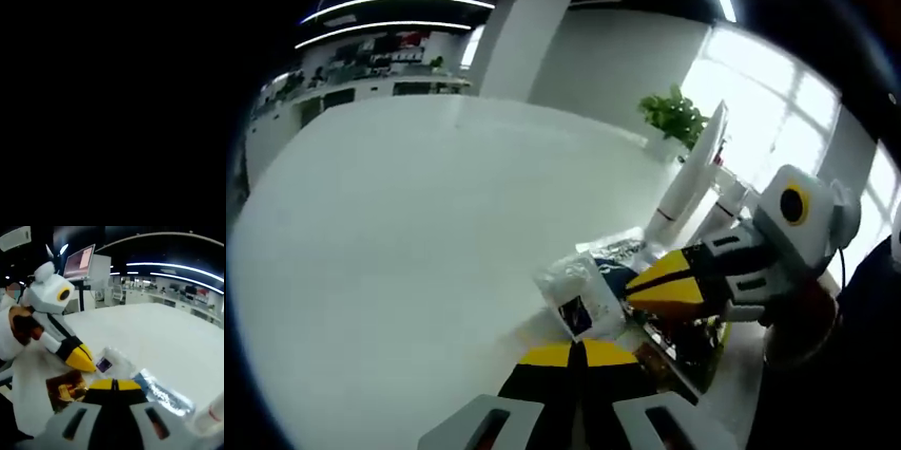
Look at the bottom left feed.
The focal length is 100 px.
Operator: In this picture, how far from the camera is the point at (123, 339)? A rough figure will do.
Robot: Its depth is about 26 cm.
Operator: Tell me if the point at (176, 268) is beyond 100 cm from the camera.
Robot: yep
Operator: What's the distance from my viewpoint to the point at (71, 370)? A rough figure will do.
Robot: I'd estimate 16 cm.
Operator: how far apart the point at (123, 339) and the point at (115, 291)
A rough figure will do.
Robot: roughly 335 cm
